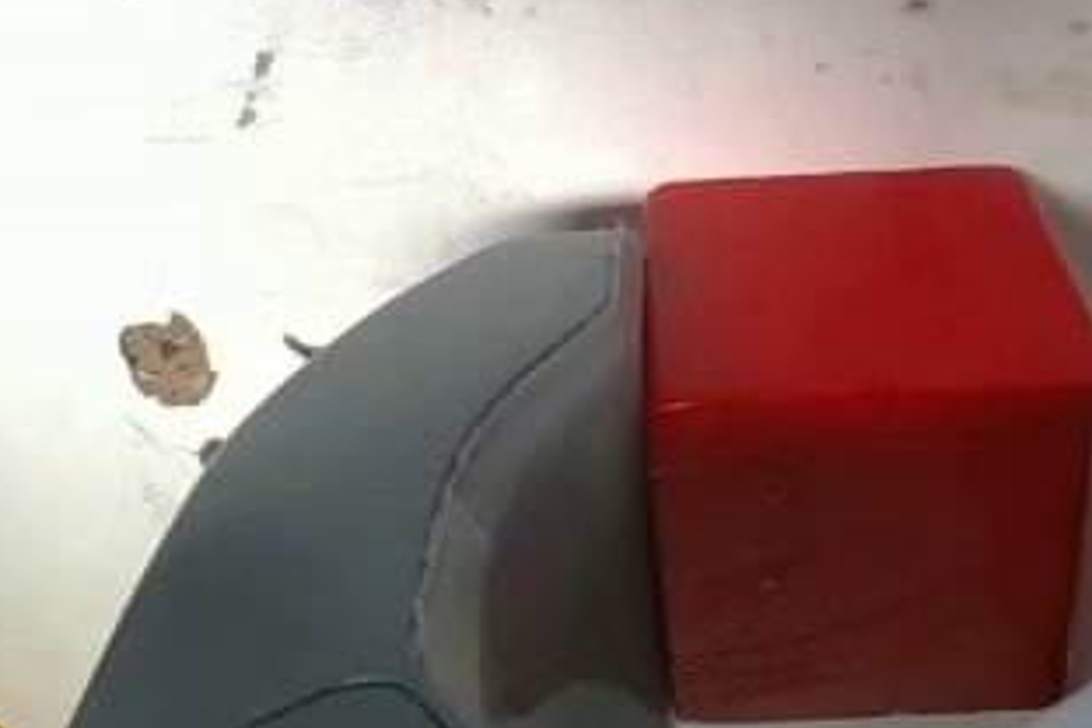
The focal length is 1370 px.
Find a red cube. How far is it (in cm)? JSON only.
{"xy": [876, 351], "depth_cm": 11.4}
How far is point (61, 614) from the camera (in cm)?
18.1
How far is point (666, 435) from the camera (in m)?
0.112
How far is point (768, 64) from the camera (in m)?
0.138
